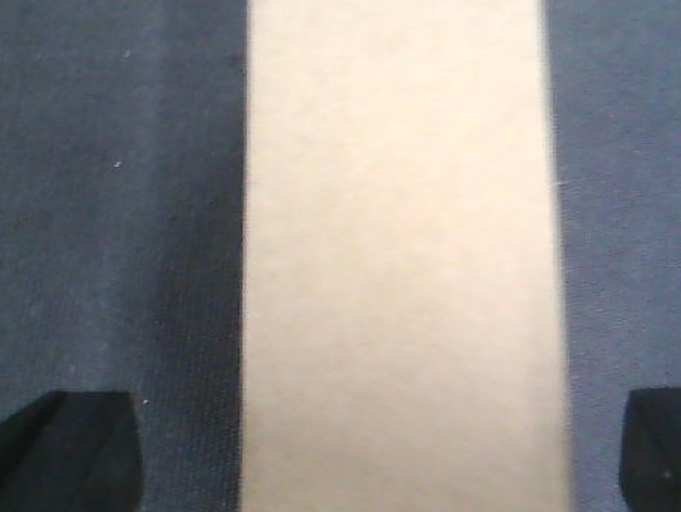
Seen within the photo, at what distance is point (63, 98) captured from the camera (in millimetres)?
284

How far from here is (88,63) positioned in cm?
28.6

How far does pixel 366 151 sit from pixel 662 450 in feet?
0.215

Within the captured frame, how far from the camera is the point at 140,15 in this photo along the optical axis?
28.9 cm

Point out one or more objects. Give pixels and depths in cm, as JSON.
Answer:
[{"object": "package", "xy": [400, 259], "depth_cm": 12.3}]

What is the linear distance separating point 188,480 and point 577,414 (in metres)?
0.141

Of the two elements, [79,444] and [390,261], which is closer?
[79,444]

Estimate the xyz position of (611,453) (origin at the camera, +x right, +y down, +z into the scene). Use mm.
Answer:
(100, 73, 270)

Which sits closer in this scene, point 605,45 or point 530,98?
point 530,98

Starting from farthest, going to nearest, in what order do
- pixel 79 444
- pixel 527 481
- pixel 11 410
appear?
1. pixel 11 410
2. pixel 527 481
3. pixel 79 444

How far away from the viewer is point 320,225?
125 millimetres

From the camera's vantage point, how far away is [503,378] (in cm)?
12.0

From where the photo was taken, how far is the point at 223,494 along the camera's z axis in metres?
0.263

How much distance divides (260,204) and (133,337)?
0.162 m

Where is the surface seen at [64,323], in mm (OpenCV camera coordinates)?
(-99, 24, 271)

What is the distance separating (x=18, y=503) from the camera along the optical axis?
84mm

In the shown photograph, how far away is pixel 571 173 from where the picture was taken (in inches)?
11.26

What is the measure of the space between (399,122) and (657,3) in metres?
0.226
